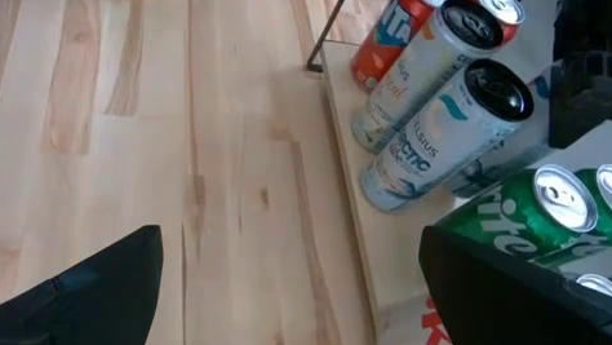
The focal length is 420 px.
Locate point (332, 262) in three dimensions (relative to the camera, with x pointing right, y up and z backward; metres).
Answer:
(0.025, -0.089, -0.417)

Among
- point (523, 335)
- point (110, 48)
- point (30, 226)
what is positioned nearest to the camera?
point (523, 335)

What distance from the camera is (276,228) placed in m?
0.41

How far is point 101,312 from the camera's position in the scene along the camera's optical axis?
0.07 meters

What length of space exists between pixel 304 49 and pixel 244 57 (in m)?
0.09

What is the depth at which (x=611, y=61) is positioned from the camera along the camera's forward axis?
0.25 meters

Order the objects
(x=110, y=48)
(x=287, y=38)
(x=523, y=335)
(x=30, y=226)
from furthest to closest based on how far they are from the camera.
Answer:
(x=287, y=38), (x=110, y=48), (x=30, y=226), (x=523, y=335)

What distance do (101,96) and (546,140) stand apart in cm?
40.2

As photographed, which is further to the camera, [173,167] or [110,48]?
[110,48]

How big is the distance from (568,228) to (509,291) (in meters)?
0.27

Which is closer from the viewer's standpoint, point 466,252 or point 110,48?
point 466,252

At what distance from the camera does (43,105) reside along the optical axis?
1.262 ft

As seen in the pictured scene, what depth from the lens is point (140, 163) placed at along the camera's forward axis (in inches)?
15.48

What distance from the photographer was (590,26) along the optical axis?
281 mm

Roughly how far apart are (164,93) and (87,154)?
0.11 metres

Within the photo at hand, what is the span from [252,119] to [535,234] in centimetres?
28.8

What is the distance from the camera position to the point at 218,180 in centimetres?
41.5

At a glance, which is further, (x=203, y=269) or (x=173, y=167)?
(x=173, y=167)

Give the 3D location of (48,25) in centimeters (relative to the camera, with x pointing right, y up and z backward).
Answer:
(-28.0, 16.1, -43.0)

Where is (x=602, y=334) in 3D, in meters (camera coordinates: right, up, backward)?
(0.041, -0.022, -0.062)

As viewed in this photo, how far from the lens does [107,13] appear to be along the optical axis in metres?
0.47

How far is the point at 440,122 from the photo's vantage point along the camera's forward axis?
0.31m

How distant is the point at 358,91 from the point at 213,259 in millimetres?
243
